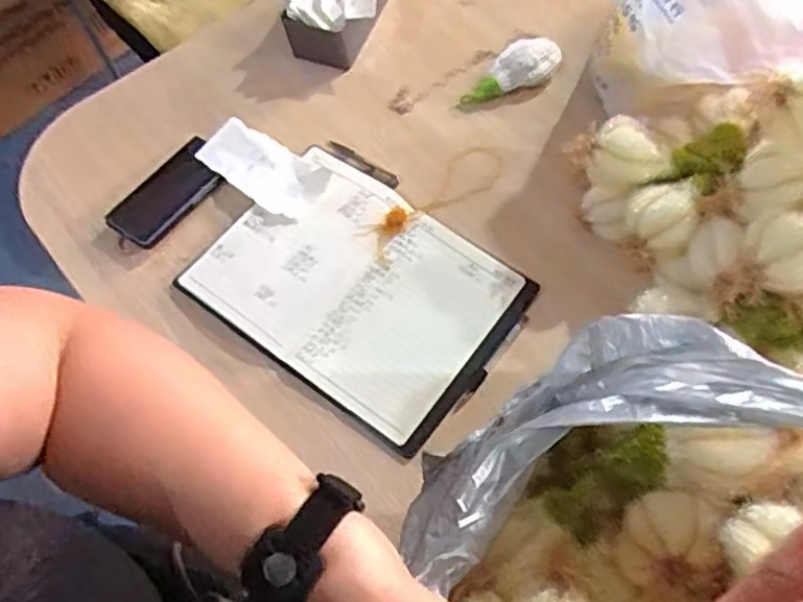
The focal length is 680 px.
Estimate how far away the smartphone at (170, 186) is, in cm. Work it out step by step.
Opposite edges: (109, 227), (205, 141)
Actual size across the view ≈ 16.2 cm
Size in pixels = √((205 - 109)² + (227 - 141)²) = 129 px
Depth = focal length × actual size / size in pixels = 680 × 16.2 / 129 = 85.4 cm
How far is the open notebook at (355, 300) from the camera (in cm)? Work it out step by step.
Opposite edges: (249, 208), (477, 376)
Actual size across the view ≈ 33.4 cm
Size in pixels = √((477 - 249)² + (376 - 208)²) = 283 px
Depth = focal length × actual size / size in pixels = 680 × 33.4 / 283 = 80.3 cm
